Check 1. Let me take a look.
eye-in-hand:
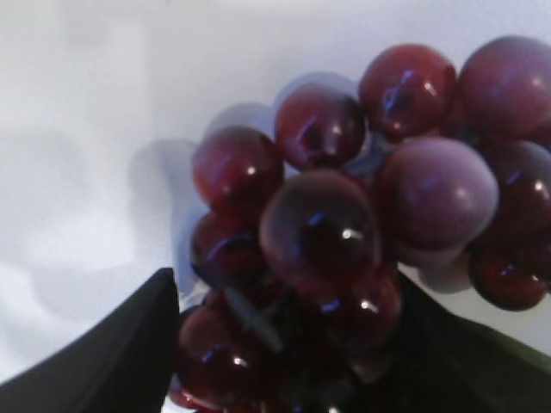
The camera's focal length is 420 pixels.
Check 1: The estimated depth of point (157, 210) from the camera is 4.6in.
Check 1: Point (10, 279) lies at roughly 4.9in from the camera.
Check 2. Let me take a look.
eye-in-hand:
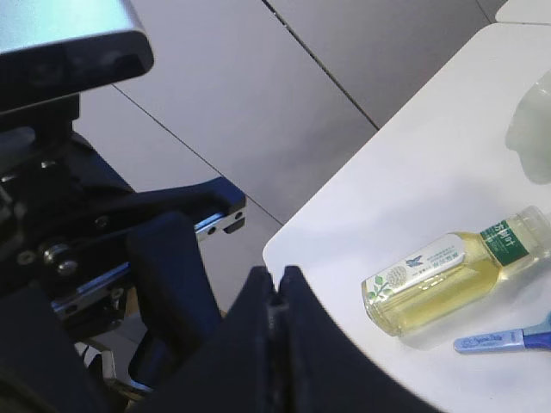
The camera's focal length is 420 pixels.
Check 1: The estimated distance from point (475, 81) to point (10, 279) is 5.3in.
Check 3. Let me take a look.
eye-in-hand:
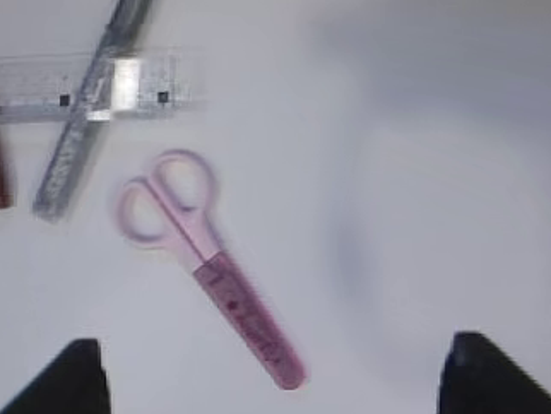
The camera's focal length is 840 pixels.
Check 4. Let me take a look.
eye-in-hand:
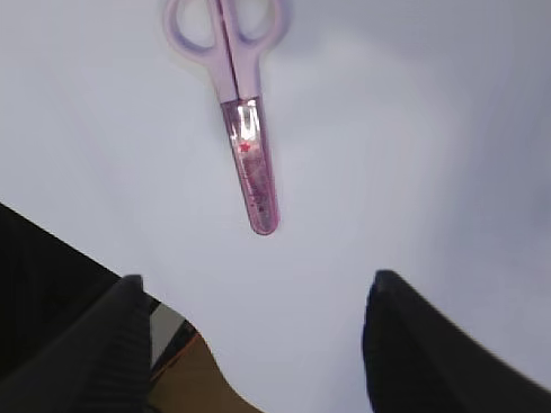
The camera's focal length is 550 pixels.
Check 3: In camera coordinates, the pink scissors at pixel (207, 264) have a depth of 15.3in.
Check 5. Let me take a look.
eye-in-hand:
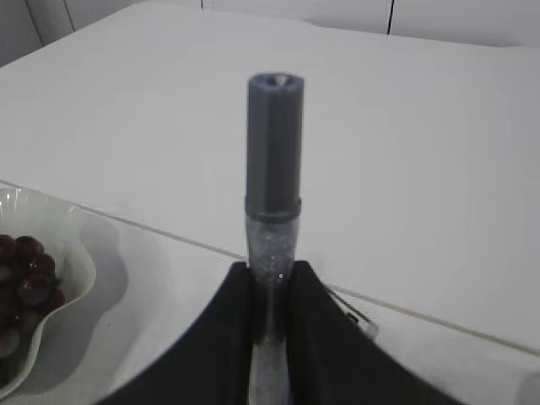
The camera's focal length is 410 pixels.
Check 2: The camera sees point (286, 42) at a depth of 48.2in.
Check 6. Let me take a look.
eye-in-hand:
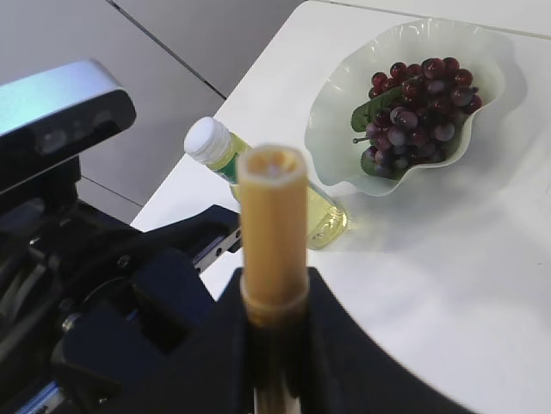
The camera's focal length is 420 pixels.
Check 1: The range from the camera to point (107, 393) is 2.8in.
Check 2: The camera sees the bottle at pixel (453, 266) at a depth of 17.9in.
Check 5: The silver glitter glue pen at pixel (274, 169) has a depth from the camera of 3.5in.
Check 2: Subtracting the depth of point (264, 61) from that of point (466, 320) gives -30.4in.
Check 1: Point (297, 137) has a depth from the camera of 3.7in.
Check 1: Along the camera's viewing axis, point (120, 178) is 4.4in out.
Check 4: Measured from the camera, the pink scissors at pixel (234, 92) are 9.9in away.
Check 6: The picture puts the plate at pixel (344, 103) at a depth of 21.6in.
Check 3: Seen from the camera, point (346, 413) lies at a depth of 14.7in.
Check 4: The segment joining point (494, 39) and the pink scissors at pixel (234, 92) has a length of 4.5in.
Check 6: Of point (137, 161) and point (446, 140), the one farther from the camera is point (137, 161).
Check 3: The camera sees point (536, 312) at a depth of 13.9in.
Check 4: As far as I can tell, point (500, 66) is 9.5in from the camera.
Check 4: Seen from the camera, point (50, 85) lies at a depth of 10.2in.
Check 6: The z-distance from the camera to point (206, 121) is 15.2in.
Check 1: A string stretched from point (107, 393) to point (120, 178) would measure 2.3in.
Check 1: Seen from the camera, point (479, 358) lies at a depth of 2.9in.
